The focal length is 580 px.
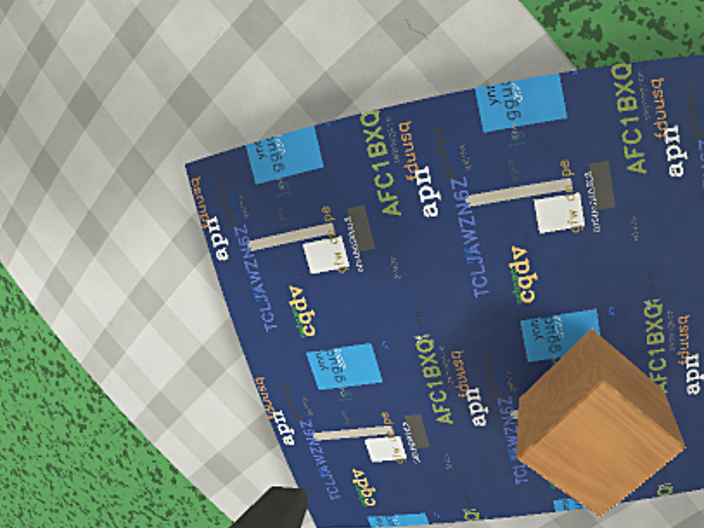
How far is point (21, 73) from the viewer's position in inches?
7.79

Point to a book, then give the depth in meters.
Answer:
[544, 244], 0.146 meters

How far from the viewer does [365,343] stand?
0.170 m

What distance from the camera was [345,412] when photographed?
180 mm

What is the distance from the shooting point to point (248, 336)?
181 mm

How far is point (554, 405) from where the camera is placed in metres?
0.135

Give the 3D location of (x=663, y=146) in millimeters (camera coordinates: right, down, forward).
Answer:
(76, -31, 129)

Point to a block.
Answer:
(595, 424)

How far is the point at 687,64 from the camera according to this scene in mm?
121

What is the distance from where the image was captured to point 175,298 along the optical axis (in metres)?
0.204

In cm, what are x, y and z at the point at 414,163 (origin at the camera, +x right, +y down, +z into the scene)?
(1.6, -2.6, 15.0)

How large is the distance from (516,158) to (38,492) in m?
0.295

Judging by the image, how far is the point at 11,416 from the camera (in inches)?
10.25
